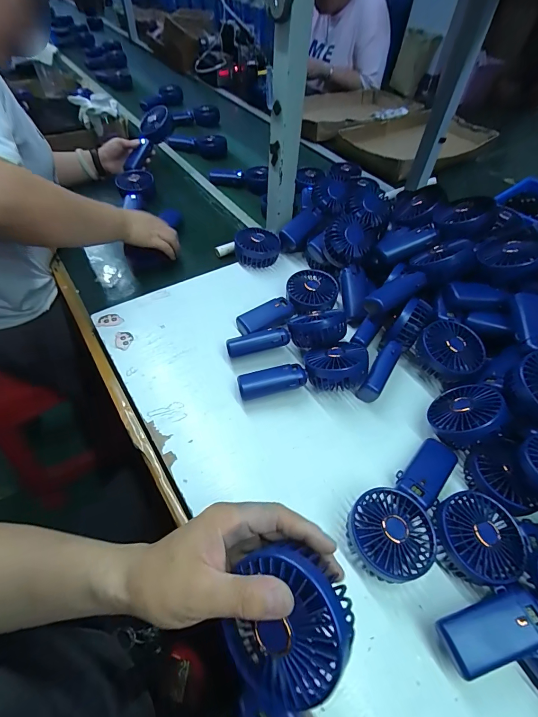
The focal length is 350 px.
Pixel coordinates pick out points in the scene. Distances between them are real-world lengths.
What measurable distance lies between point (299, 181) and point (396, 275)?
501mm

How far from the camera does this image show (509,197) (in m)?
0.933

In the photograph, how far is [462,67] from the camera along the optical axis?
0.726 metres

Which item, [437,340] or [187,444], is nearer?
[187,444]

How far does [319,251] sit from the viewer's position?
0.635m

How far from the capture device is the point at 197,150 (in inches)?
44.57

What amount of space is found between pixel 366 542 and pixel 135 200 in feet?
2.785

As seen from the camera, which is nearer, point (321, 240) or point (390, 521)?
point (390, 521)

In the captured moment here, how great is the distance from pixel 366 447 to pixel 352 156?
113.4cm

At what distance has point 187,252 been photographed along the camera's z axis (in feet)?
2.520

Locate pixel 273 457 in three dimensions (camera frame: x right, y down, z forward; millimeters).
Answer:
(6, 125, 443)

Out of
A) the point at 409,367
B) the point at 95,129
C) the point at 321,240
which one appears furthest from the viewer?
the point at 95,129

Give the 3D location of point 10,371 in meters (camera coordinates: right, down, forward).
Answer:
(-0.625, 0.031, 0.845)

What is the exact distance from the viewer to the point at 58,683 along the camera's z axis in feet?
1.022

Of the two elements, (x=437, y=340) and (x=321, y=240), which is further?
(x=321, y=240)

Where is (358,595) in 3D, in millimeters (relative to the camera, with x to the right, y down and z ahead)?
(91, 241, 356)

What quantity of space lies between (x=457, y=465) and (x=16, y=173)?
66.6 centimetres

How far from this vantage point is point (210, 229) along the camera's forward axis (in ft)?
2.658

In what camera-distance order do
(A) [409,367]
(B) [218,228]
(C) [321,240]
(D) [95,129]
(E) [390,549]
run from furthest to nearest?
(D) [95,129] → (B) [218,228] → (C) [321,240] → (A) [409,367] → (E) [390,549]

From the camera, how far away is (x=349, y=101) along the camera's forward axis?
1.592 metres

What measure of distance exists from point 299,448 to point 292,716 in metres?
0.256

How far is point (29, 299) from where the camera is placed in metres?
0.677

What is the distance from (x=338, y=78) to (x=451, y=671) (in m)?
2.159
